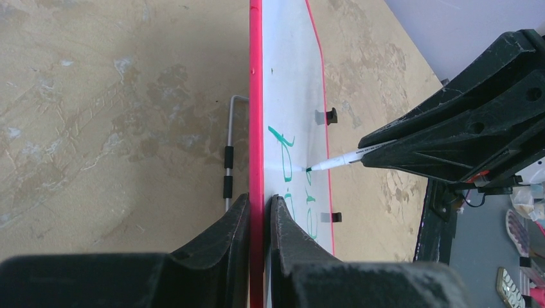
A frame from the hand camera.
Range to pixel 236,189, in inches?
Pixel 236,189 sits about 12.9 inches away.
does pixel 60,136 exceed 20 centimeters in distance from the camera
Yes
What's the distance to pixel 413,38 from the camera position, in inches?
27.6 inches from the camera.
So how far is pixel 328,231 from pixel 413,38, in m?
~0.621 meters
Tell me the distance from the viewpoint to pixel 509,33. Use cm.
I'd estimate 17.0 centimeters.
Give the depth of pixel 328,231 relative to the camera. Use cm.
That's 31.5 centimeters.
